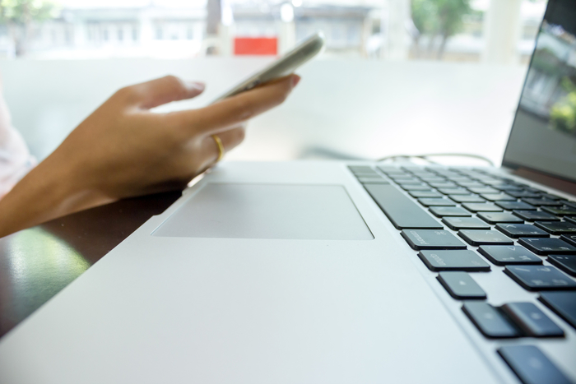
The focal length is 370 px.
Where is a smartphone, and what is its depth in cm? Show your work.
Pixel: (281, 65)
Edge pixels: (212, 103), (324, 39)
Apparent size = √((324 - 212)² + (103 - 39)²) = 129 px
Real size ≈ 7.5 cm
Depth = focal length · real size / apparent size = 370 · 7.5 / 129 = 21.5 cm
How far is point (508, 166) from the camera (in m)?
0.294
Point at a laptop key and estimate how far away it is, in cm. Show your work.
Pixel: (401, 208)
Edge pixels: (364, 185), (441, 229)
Apparent size = √((441 - 364)² + (229 - 185)²) = 89 px
Real size ≈ 4.5 cm
Depth = focal length · real size / apparent size = 370 · 4.5 / 89 = 18.7 cm
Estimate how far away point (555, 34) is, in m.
0.258
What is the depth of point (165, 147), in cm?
21.5
